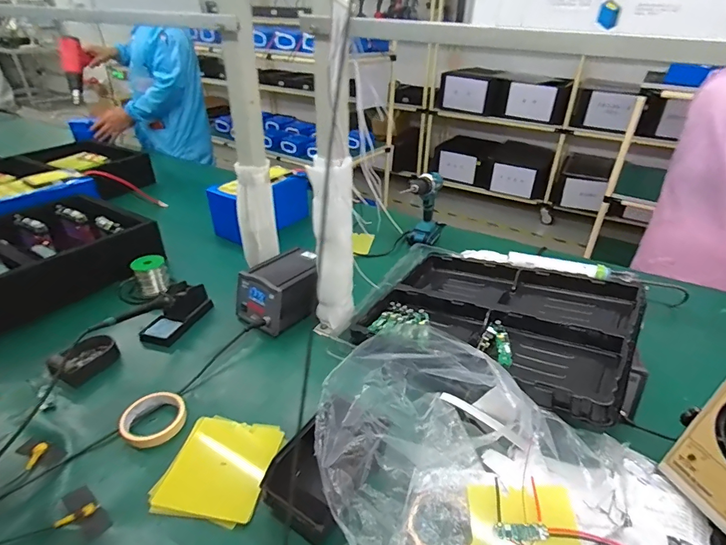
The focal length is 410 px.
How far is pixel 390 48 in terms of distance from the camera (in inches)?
84.96

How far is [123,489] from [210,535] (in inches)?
5.69

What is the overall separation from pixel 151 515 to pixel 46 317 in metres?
0.587

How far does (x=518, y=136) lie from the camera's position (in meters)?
2.613

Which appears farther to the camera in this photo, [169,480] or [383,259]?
[383,259]

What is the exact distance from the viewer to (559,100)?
7.753ft

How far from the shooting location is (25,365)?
786 mm

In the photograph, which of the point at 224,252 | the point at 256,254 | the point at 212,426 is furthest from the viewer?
the point at 224,252

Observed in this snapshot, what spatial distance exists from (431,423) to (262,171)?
0.574m

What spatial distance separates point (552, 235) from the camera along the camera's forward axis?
8.591 ft

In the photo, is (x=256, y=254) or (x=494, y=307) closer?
(x=494, y=307)

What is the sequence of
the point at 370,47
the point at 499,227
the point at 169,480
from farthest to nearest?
1. the point at 499,227
2. the point at 370,47
3. the point at 169,480

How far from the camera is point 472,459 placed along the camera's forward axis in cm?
59.5

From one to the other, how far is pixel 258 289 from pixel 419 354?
389 mm

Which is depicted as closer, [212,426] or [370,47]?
[212,426]

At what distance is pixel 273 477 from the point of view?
0.538m

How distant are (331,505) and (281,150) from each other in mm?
1881

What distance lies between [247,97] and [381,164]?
167.0cm

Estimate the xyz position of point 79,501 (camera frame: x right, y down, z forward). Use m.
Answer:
(-0.368, 0.298, 0.556)

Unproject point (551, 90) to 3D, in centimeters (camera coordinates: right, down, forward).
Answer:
(110.6, -106.4, 235.2)

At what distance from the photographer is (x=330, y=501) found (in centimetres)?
49.0

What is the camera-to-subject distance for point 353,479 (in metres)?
0.514

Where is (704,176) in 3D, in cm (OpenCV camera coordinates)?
(97.4, -27.3, 112.6)
